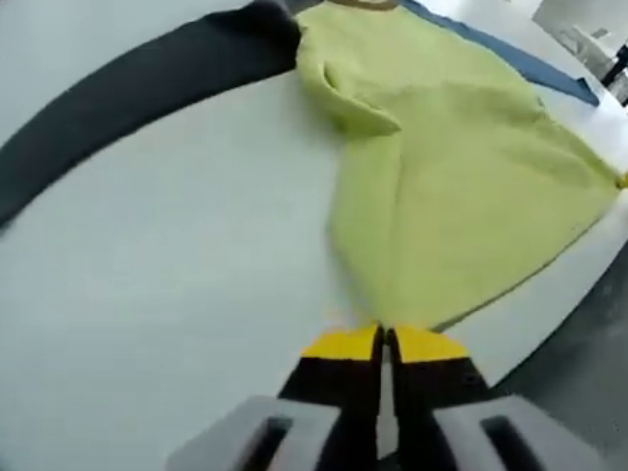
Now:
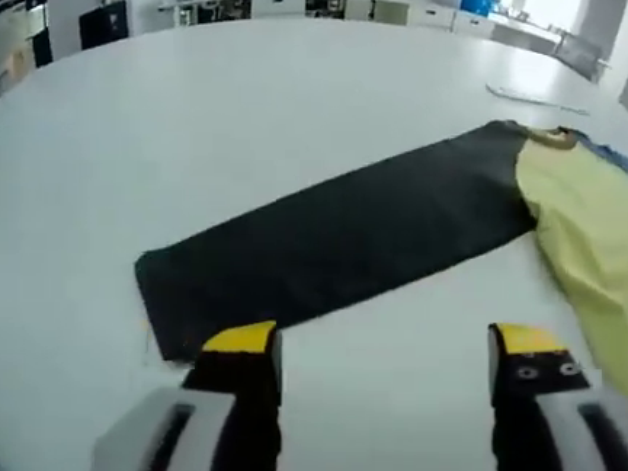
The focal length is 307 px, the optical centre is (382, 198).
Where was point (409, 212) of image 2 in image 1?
[132, 70]
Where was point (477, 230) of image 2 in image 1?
[188, 73]
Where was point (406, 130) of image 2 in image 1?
[183, 6]
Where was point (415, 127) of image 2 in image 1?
[193, 2]
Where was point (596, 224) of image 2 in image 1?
[371, 67]
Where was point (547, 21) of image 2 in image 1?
out of view
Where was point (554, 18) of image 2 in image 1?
out of view
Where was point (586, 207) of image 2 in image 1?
[365, 52]
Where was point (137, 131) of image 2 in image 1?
out of view
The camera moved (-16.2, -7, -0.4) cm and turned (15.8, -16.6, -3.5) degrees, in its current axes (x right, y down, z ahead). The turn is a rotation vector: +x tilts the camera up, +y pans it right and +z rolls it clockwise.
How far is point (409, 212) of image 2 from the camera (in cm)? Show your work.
Match in image 1: (132, 70)
Lens distortion: too large to triangulate
Depth by eye ≈ 25.0 cm
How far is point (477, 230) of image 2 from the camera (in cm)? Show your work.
Match in image 1: (188, 73)
Lens distortion: too large to triangulate
Depth by eye ≈ 24.6 cm
